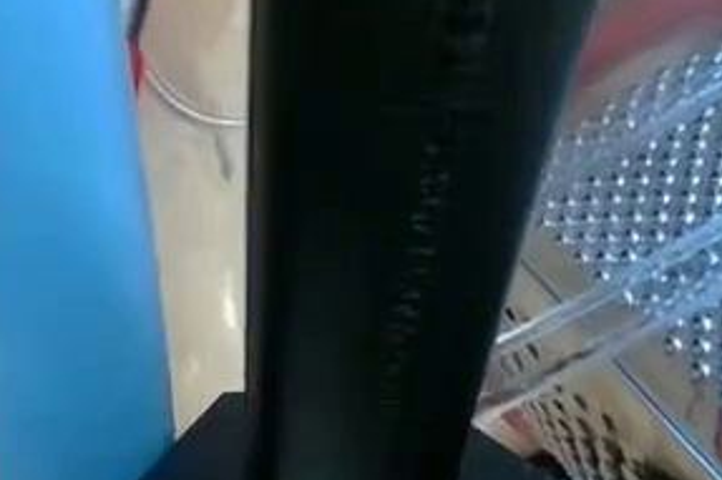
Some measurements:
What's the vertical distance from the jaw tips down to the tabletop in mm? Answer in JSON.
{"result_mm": 121}

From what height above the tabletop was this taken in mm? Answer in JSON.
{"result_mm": 197}

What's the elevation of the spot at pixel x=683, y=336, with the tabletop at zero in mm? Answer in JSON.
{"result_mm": 105}

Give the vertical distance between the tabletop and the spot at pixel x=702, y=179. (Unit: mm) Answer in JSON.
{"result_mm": 83}

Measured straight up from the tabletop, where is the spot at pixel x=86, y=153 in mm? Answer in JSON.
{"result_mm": 119}

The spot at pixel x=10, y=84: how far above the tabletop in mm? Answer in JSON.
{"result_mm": 115}

